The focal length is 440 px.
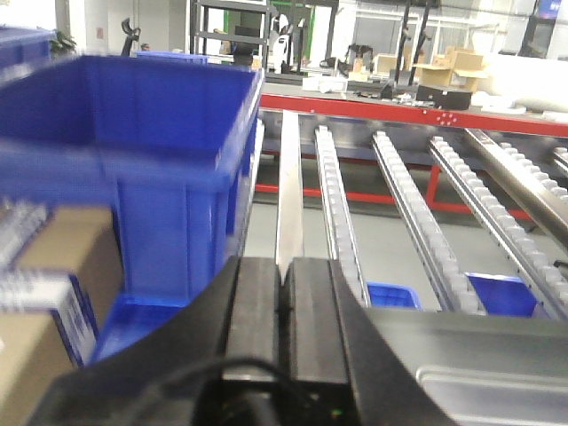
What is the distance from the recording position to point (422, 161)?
1.09 m

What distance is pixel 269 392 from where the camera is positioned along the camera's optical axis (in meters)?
0.08

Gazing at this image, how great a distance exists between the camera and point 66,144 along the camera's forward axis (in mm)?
735

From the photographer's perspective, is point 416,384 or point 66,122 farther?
point 66,122

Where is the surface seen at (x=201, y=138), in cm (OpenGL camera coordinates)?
(-14.0, 10.7, -84.5)

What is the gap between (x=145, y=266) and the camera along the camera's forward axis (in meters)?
0.45

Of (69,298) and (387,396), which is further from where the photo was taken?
(69,298)

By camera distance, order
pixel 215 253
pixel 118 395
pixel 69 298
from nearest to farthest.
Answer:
pixel 118 395 → pixel 69 298 → pixel 215 253

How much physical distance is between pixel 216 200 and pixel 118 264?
0.437 feet

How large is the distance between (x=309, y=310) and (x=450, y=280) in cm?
55.7

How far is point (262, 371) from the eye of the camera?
7.7 cm

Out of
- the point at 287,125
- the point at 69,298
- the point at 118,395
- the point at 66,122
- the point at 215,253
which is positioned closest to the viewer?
the point at 118,395

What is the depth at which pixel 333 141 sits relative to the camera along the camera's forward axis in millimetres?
1082

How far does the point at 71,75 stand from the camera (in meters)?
0.74

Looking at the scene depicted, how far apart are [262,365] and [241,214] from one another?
0.59m

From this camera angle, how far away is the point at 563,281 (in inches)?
23.97

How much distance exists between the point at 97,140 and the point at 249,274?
32.30 inches

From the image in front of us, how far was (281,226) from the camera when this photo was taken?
1.948 feet

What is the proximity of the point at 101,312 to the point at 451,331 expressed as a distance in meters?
0.36

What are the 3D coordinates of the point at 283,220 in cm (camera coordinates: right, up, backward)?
(1.4, -3.8, -62.1)

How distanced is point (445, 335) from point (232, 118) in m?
0.54

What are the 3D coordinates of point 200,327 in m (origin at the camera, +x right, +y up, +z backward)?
(-0.015, -0.027, -0.088)
